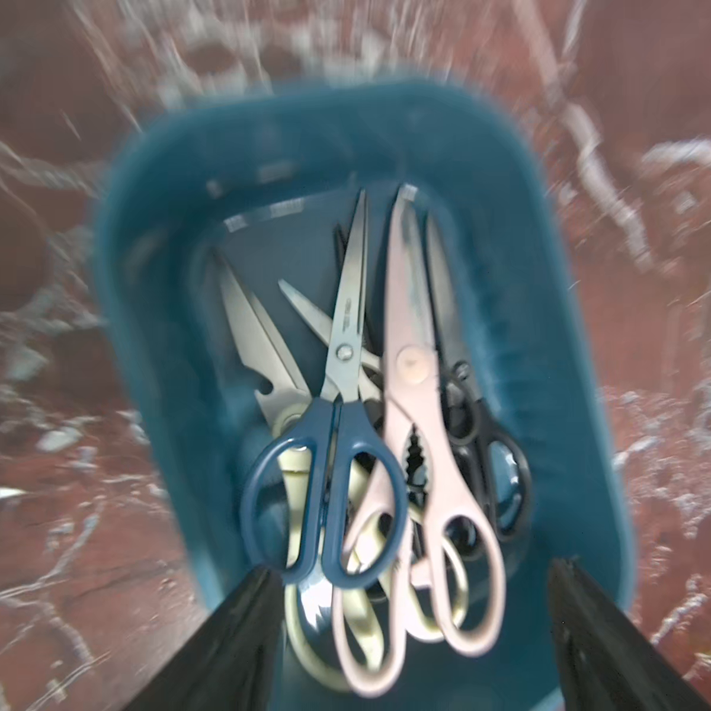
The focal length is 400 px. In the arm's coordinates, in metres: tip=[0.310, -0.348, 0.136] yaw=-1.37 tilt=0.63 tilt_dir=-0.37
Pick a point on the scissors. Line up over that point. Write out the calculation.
Scissors: pixel (343, 351)
Going straight down, the gripper lands at: (347, 492)
Gap right in the image ≈ 0.002 m
Gap up in the image ≈ 0.056 m
Image right, in the arm's axes = (cos(yaw), sin(yaw)) = (cos(-1.37), sin(-1.37)) = (0.199, -0.980)
Image up, in the arm's axes = (-sin(yaw), cos(yaw)) = (0.980, 0.199)
Move = gap right · image right + gap up · image up = 0.002 · (0.199, -0.980) + 0.056 · (0.980, 0.199) = (0.055, 0.009) m
New position = tip + move = (0.310, -0.348) + (0.055, 0.009) = (0.365, -0.339) m
Length of the move = √(0.055² + 0.009²) = 0.056 m
Lined up to begin with (within 0.02 m)? 0.056 ≥ 0.02, so no
